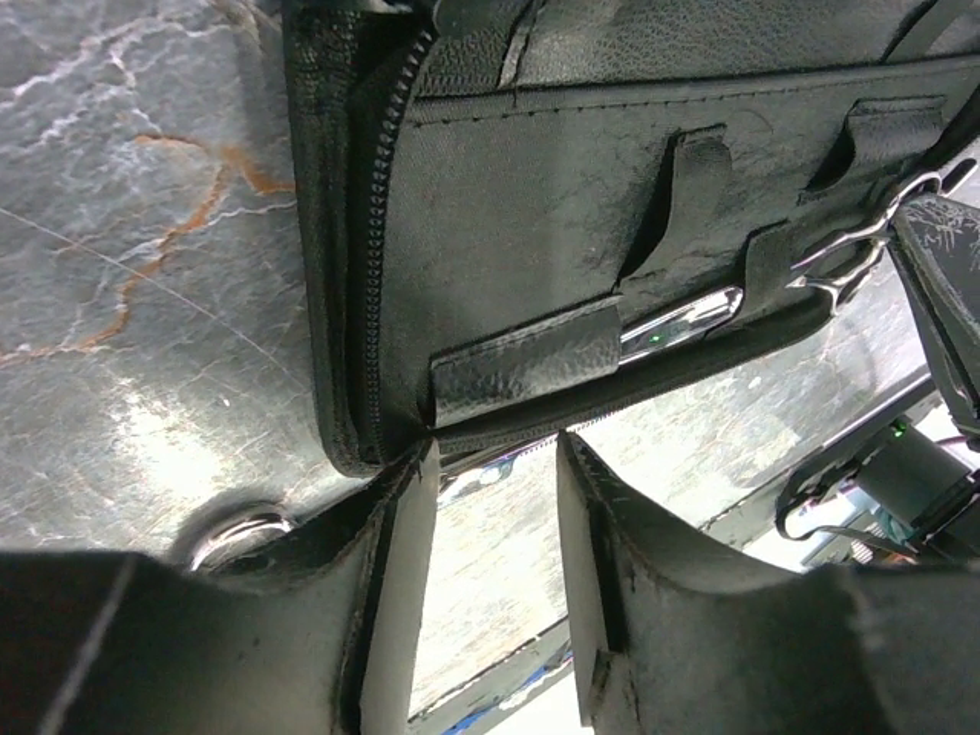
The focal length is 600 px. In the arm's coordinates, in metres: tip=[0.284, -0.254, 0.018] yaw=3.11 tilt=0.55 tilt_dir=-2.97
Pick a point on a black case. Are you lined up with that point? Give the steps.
Black case: at (532, 175)
Spot straight below the gripper: (488, 440)
Offset right in the image ~ 0.012 m
Offset up in the image ~ 0.067 m
Image right, in the arm's axes = (cos(yaw), sin(yaw)) = (cos(3.11), sin(3.11)) = (-1.000, 0.032)
Image up, in the arm's axes = (-sin(yaw), cos(yaw)) = (-0.032, -1.000)
Move = offset right * image right + offset up * image up = 0.012 * (-1.000, 0.032) + 0.067 * (-0.032, -1.000) = (-0.014, -0.067) m
Target = tip + move = (0.284, -0.254) + (-0.014, -0.067) = (0.270, -0.321) m
Distance to move = sqrt((-0.014)**2 + (-0.067)**2) = 0.068 m
Lined up (within 0.02 m)? 0.068 >= 0.02, so no
